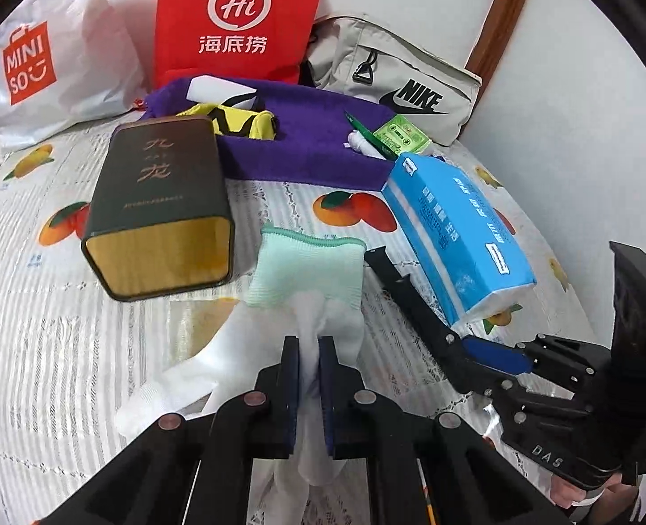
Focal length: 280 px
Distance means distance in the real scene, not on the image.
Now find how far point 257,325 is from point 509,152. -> Looks like 74 centimetres.
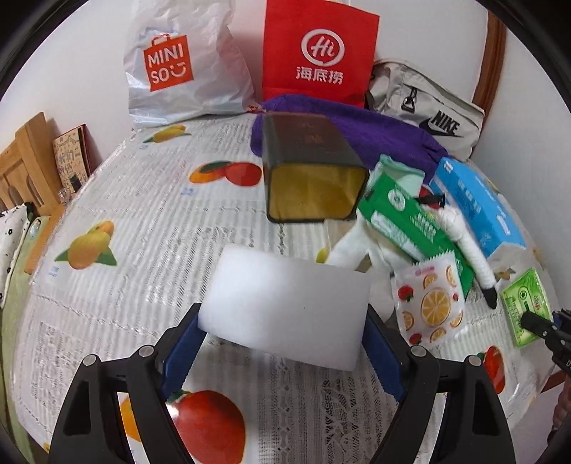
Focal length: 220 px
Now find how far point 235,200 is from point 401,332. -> Looks like 18 centimetres.
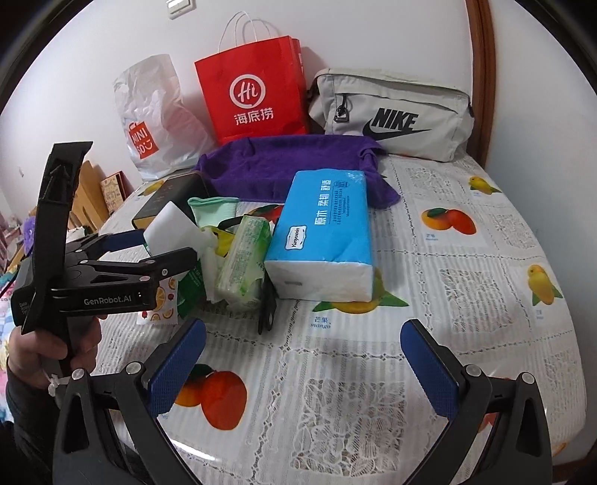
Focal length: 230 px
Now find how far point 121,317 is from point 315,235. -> Looks like 27 centimetres.
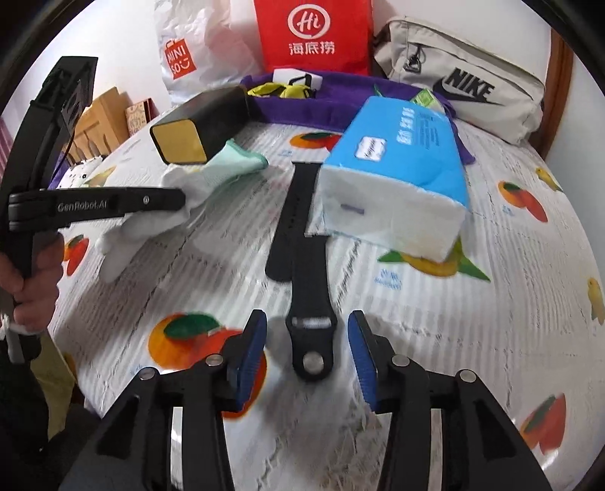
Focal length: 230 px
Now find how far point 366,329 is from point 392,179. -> Looks like 8 centimetres.
